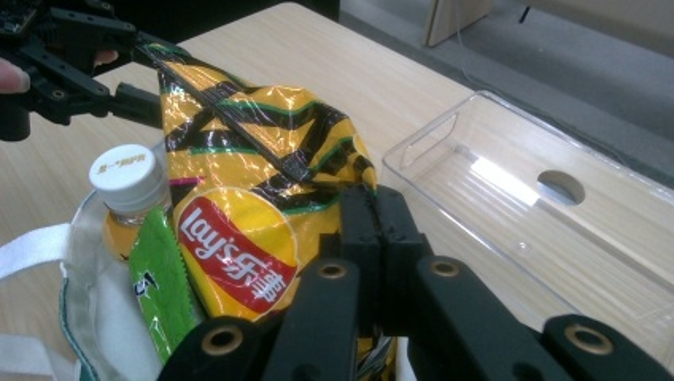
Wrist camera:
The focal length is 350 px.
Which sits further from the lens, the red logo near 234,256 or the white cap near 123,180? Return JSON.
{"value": "white cap"}
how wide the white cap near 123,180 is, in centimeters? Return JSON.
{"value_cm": 2.9}
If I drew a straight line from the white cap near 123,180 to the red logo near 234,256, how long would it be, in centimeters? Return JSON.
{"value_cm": 6.8}
